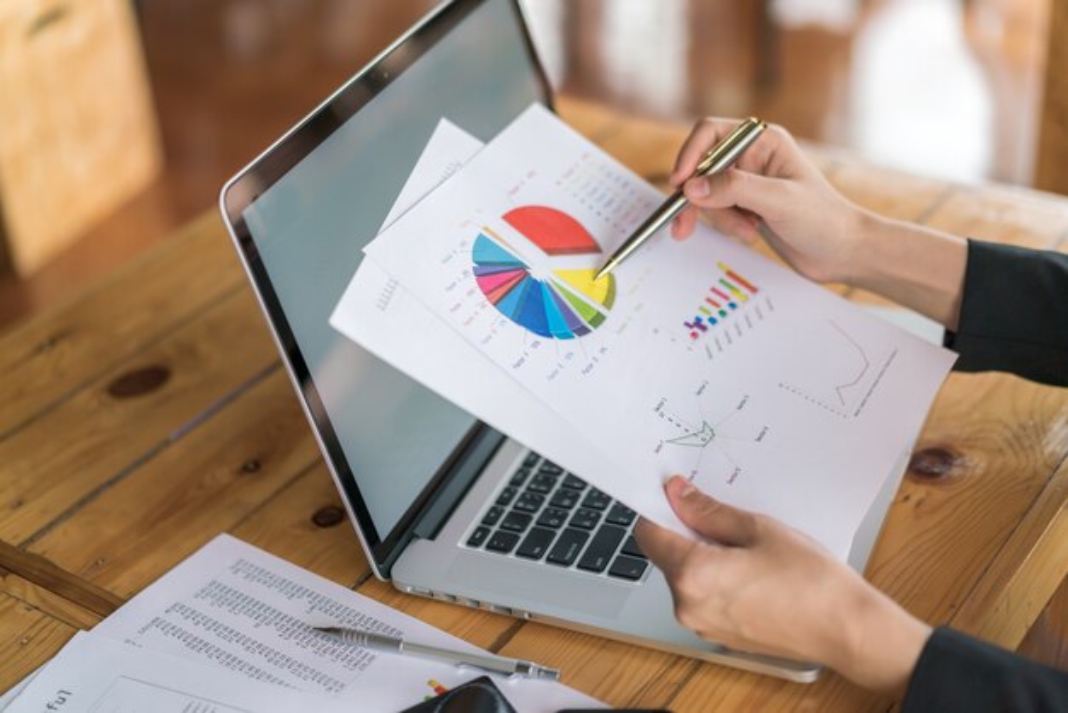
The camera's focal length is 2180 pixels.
<question>Longest side of the gold pen located at (678, 198) — how long?</question>
<answer>0.5 feet</answer>
<question>How much distance lies between the document with printed data located at (644, 340) and the gold pen located at (678, 198), point to point?</question>
<answer>0.4 feet</answer>
<question>How long is the silver pen on table located at (441, 654) in reality?</question>
<answer>0.4 feet</answer>
<question>real length of the document with printed data located at (644, 340)?</question>
<answer>1.0 feet</answer>
